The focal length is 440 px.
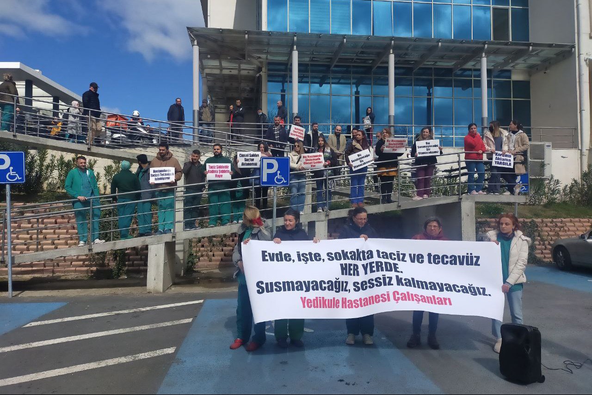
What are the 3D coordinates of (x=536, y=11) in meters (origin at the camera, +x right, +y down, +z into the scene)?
(12.29, -9.52, 22.56)

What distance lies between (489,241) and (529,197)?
13.1 meters

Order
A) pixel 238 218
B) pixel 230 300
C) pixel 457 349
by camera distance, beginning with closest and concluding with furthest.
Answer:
1. pixel 457 349
2. pixel 230 300
3. pixel 238 218

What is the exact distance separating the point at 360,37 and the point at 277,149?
9.33m

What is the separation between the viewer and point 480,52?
19562 mm

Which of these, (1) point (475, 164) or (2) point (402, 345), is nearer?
(2) point (402, 345)

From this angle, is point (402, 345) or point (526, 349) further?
point (402, 345)

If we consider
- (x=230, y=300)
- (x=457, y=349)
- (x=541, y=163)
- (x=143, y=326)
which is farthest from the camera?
(x=541, y=163)

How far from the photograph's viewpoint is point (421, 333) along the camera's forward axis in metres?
6.38

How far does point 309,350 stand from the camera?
5.56 metres

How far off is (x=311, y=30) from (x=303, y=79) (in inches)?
92.4

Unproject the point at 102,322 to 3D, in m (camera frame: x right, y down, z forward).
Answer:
(-3.12, 2.01, 7.12)

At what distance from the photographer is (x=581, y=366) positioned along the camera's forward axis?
5105mm

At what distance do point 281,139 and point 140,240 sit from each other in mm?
5657

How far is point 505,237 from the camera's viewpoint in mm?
5629

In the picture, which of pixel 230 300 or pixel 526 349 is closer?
pixel 526 349

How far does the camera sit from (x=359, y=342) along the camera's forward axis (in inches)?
230

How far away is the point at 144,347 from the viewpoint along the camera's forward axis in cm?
582

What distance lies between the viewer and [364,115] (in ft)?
72.1

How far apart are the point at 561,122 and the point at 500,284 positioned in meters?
19.4

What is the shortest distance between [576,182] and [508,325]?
16997mm

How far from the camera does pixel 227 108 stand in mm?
29578

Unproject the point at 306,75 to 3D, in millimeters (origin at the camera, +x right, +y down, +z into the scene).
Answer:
(512, -5996, 21703)
